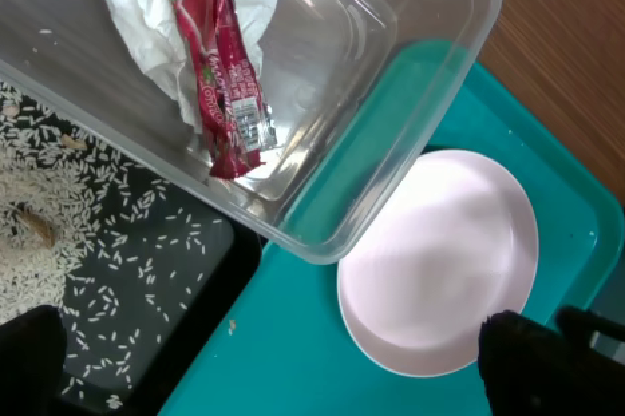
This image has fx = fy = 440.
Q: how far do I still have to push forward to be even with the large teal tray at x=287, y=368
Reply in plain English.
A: 6.6 inches along the approach axis.
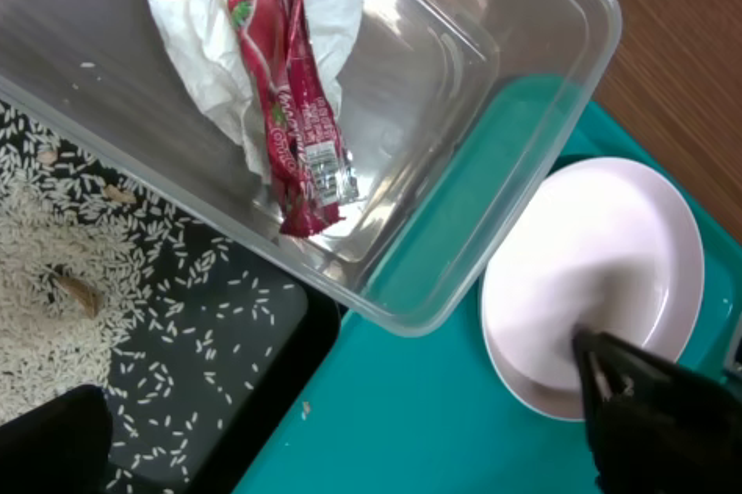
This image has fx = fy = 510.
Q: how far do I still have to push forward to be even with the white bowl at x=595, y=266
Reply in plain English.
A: 9.9 inches along the approach axis.
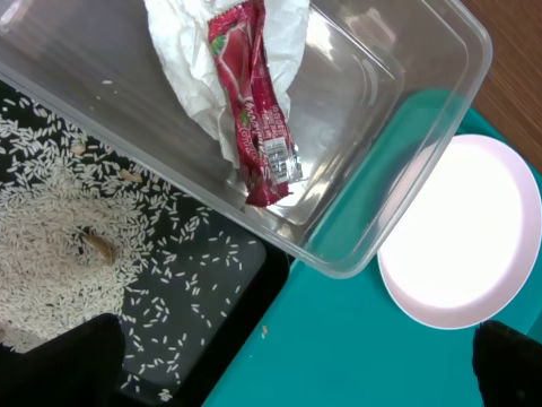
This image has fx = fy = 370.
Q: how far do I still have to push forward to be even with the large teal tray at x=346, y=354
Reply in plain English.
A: 7.1 inches along the approach axis.
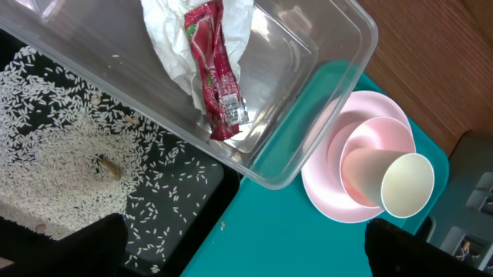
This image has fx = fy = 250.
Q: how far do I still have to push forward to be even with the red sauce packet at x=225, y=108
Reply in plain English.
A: 7.2 inches along the approach axis.
